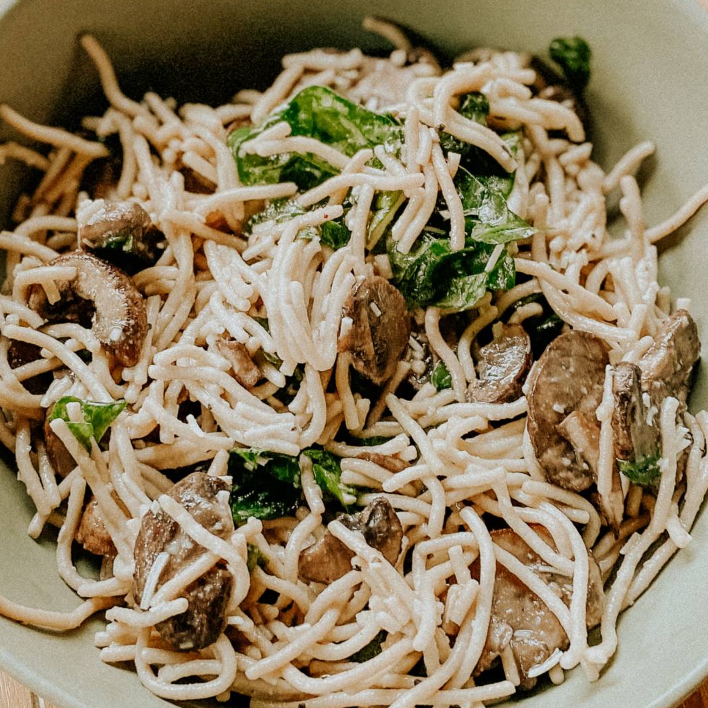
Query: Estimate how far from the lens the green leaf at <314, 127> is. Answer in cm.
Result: About 33.3 cm.
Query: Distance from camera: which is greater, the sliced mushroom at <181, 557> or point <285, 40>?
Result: Point <285, 40>.
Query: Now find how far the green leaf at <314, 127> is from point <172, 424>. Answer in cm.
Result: About 7.0 cm.
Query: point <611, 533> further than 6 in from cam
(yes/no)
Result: Yes.
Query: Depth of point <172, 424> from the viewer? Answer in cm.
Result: About 30.9 cm.
